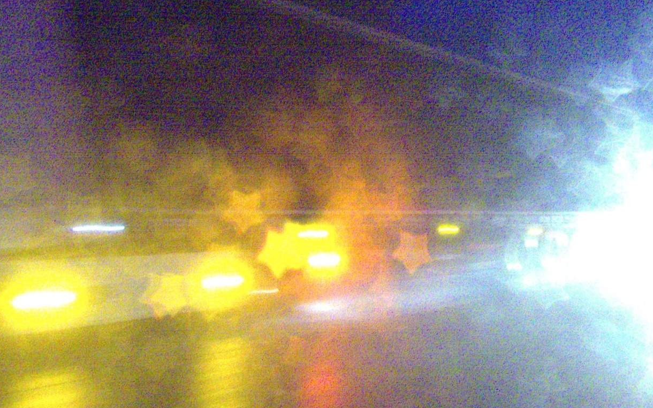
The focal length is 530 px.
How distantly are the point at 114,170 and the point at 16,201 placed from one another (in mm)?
933

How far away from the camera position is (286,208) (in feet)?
22.4

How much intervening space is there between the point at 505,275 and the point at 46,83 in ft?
28.8

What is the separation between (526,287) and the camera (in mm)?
9305

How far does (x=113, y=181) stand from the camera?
5612mm

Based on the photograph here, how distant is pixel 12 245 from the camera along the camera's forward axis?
5.14 metres

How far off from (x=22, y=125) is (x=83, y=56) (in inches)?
35.6

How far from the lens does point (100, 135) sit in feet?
18.1

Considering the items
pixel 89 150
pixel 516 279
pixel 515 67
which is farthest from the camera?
pixel 516 279

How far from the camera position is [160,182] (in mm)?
5815

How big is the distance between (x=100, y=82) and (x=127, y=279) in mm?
1995

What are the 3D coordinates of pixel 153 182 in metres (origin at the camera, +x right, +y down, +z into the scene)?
(-1.85, -0.23, 5.79)

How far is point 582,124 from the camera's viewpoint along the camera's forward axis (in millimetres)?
11972

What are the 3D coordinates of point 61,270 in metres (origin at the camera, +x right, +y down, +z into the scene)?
(-2.58, 0.63, 5.26)

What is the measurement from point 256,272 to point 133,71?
8.69 feet

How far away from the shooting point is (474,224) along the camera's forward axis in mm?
9597

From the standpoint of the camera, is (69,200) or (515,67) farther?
(69,200)

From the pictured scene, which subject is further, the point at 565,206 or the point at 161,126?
the point at 565,206

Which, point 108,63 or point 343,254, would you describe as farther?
point 343,254

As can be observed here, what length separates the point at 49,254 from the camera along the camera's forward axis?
5220 millimetres

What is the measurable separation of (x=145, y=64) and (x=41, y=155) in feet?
4.53

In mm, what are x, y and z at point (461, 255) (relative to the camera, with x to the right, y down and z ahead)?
(2370, 863, 9239)

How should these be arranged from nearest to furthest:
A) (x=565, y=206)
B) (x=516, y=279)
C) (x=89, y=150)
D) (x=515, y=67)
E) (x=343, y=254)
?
(x=515, y=67), (x=89, y=150), (x=343, y=254), (x=516, y=279), (x=565, y=206)
